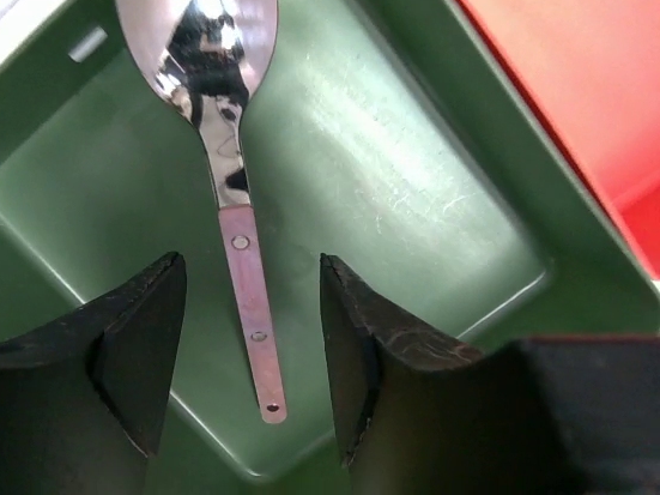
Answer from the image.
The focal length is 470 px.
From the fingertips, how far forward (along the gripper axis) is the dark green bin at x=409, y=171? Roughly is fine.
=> About 6 cm, forward only.
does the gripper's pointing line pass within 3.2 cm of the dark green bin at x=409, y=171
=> No
